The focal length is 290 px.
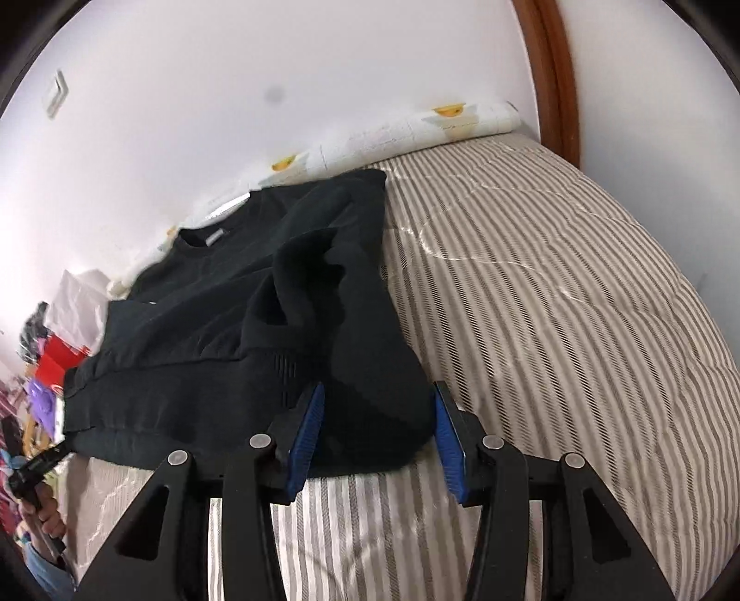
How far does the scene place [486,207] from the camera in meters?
0.217

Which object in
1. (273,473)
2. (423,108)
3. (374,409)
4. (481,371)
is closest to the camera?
(273,473)

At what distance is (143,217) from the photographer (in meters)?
0.378

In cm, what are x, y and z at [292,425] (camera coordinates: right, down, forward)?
(-2.8, 3.6, 8.4)

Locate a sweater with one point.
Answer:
(259,296)

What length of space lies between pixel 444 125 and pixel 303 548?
0.426 metres

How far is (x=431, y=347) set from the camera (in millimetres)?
154

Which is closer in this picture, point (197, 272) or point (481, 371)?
point (481, 371)

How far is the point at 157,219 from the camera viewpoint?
1.269ft

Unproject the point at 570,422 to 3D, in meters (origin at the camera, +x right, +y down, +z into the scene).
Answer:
(0.090, 0.050, 0.104)

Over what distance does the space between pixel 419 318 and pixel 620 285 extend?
0.138m

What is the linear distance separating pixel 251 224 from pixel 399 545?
34.2 centimetres

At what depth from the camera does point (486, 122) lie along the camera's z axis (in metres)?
0.297

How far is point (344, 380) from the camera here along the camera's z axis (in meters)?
0.123

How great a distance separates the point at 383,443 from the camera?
0.109 m

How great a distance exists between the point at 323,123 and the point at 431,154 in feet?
0.528

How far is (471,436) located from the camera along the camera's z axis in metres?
0.080

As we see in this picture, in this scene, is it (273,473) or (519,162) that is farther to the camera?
(519,162)

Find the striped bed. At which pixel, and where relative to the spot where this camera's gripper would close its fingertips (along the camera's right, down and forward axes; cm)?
[555, 286], offset (10.8, -5.3, 2.2)
